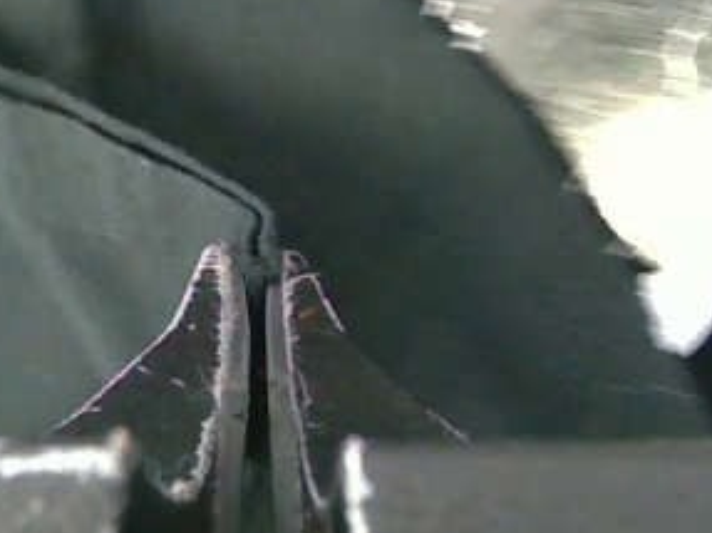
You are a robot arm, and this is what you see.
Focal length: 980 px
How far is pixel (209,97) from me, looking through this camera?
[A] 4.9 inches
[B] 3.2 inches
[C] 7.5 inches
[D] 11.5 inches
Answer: C
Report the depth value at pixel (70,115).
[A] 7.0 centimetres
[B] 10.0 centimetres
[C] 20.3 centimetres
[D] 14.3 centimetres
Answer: C
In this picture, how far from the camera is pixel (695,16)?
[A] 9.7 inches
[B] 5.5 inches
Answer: B
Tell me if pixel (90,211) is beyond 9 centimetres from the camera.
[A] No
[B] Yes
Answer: B
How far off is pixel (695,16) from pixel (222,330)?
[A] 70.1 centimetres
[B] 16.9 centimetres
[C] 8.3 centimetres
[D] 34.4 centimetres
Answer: C
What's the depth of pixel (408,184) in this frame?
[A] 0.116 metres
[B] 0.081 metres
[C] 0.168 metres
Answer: C
